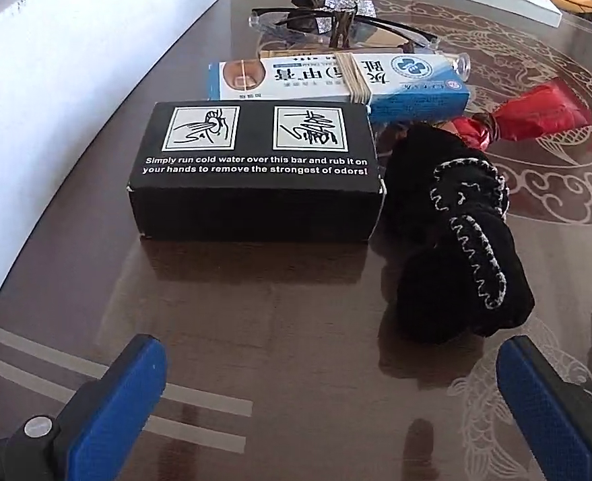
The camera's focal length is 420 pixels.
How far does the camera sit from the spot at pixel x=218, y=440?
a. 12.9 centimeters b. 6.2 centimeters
a
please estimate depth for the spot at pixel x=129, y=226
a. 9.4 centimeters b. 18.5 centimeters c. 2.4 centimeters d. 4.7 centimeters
b
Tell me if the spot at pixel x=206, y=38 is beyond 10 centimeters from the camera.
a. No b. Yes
b
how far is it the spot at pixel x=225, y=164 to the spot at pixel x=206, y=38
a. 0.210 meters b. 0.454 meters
a
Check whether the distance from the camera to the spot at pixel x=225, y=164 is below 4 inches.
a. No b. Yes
a
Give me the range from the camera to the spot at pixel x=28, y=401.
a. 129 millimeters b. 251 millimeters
a
